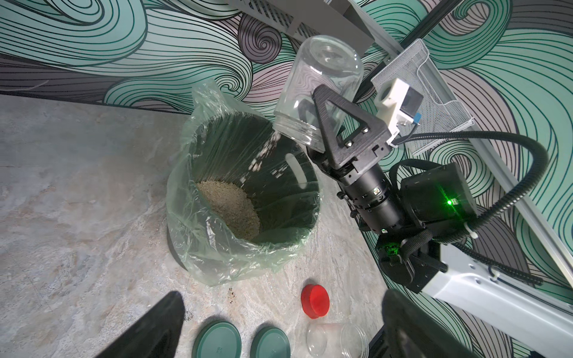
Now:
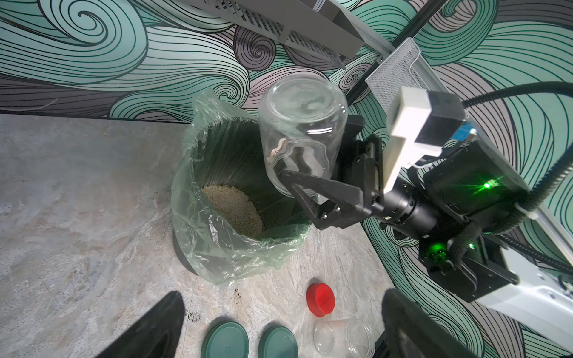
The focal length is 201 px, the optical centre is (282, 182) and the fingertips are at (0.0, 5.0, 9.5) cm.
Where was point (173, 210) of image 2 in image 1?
[168, 207]
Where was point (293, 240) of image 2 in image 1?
[294, 246]
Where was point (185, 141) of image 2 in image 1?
[184, 135]
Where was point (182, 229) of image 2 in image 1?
[176, 228]
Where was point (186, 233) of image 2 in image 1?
[181, 233]
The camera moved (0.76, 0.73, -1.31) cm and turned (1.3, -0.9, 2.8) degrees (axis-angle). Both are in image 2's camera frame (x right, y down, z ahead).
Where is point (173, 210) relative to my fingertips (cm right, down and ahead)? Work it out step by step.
In image 1: (168, 207)
Lens distortion: small
With the camera's turn undone = (168, 207) rotated by (-1.3, 0.9, -2.8) degrees = (173, 217)
Parallax in y = 217 - 210 = 7 px, too small to triangulate
Depth by eye ≈ 24.8 cm
Right of the camera ≈ -13.5 cm
Down from the camera ≈ 3.2 cm
Offset = (right, down, depth) - fingertips = (-13.5, 3.2, 24.8) - (0.0, 5.0, 9.5) = (-13.5, -1.8, 15.3) cm
If I closed now, would that point be between the fingertips? no
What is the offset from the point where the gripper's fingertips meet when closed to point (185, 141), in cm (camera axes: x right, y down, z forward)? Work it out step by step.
In image 1: (184, 135)
Lens distortion: small
With the camera's turn undone = (184, 135) rotated by (-1.3, 0.9, -2.8) degrees = (186, 145)
Parallax in y = 145 - 141 = 4 px, too small to triangulate
Depth by eye ≈ 26.1 cm
Right of the camera ≈ -12.6 cm
Down from the camera ≈ -5.0 cm
Offset = (right, down, depth) - fingertips = (-12.6, -5.0, 26.1) - (0.0, 5.0, 9.5) = (-12.6, -10.0, 16.6) cm
If I closed now, would that point be between the fingertips? no
